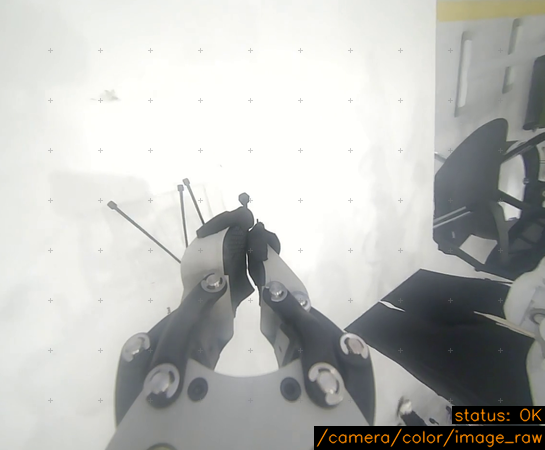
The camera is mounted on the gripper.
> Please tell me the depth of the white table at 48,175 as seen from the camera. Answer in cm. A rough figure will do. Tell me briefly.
Approximately 15 centimeters.
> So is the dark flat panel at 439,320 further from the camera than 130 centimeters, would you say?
no
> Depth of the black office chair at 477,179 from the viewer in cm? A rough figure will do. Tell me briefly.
Somewhere near 95 centimeters.
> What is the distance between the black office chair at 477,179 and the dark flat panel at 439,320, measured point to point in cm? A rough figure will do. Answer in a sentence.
I'd say 67 centimeters.
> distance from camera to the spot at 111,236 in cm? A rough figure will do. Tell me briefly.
Estimated at 18 centimeters.
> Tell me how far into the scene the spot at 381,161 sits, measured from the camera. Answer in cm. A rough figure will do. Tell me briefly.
Estimated at 37 centimeters.
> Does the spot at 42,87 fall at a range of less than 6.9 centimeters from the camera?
no
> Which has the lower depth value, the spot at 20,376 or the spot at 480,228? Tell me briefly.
The spot at 20,376, it seems.
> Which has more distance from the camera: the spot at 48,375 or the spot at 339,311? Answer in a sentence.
The spot at 339,311 is farther.
